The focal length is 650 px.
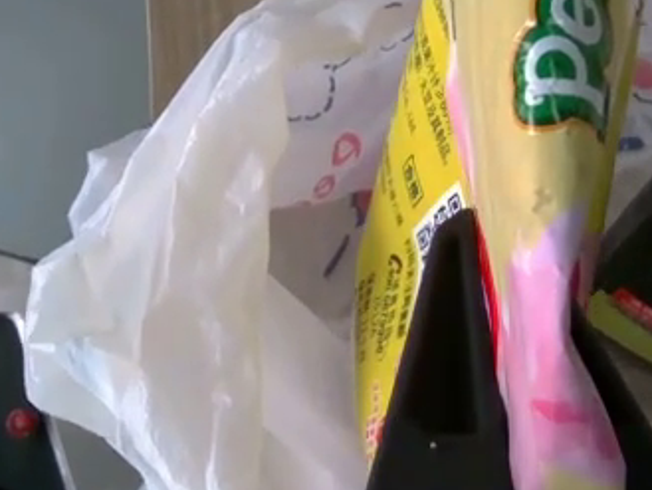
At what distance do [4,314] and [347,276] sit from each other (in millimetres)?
665

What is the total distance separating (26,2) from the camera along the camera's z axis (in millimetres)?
1298

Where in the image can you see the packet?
[520, 173]

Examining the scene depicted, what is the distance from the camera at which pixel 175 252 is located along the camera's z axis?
15.1cm

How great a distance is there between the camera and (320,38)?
195 mm

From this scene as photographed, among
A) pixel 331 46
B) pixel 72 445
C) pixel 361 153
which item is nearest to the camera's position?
pixel 331 46

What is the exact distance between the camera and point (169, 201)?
0.515 feet

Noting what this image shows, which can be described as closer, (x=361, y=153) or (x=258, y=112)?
(x=258, y=112)

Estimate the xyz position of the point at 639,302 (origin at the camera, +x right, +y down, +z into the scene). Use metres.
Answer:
(0.097, 0.018, 0.188)

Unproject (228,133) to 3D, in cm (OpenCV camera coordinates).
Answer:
(-2.3, -2.7, 16.5)

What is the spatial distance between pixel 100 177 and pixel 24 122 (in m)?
1.10

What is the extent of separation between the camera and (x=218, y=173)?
0.16 m

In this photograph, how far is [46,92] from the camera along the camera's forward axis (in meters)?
1.22

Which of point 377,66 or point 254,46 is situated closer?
point 254,46

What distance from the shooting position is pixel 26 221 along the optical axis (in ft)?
3.76

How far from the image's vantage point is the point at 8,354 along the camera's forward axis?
79.1 centimetres

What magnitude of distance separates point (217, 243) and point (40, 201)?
108.7 cm

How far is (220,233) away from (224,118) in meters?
0.03
